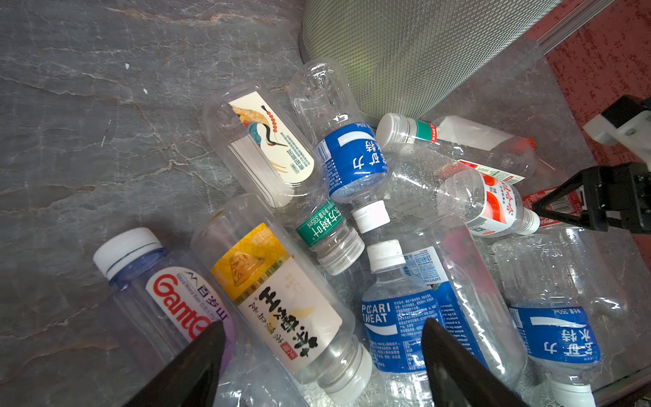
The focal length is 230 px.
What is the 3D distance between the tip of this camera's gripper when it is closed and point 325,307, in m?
0.06

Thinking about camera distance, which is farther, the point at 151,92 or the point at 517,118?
the point at 517,118

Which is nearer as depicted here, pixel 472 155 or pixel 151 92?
pixel 151 92

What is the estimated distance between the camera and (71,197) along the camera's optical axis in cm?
16.9

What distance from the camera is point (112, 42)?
0.709 feet

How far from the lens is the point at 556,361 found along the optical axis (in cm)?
23.0

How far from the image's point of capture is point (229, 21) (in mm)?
274

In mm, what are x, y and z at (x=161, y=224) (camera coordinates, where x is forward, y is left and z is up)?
(184, 130, -17)

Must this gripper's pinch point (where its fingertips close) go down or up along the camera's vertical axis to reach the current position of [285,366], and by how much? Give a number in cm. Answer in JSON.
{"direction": "down", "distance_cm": 5.1}

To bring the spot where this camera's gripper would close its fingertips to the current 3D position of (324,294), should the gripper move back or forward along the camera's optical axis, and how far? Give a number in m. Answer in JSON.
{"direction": "forward", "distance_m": 0.065}

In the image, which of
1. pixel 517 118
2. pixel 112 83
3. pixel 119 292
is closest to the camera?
pixel 119 292

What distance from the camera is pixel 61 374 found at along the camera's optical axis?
140 millimetres

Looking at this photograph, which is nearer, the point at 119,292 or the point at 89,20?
the point at 119,292

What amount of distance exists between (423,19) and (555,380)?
14.22 inches

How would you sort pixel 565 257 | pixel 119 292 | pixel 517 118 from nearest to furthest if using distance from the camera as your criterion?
pixel 119 292, pixel 565 257, pixel 517 118

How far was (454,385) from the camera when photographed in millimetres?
73

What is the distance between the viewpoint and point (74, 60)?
199 mm

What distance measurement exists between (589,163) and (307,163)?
0.69m

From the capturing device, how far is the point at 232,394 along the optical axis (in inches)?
6.53

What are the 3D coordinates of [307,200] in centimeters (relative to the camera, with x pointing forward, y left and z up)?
(17.8, 1.2, 0.1)

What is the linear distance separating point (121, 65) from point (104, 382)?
24.0cm

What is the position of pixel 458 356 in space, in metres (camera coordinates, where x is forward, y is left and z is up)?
(0.072, -0.043, -0.046)

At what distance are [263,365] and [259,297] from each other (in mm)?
71

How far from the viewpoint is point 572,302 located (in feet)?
0.79

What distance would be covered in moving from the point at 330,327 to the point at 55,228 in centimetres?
20.2

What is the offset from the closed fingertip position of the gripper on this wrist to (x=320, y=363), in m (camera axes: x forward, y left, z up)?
(0.050, 0.001, -0.044)

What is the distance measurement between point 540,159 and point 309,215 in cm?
50.7
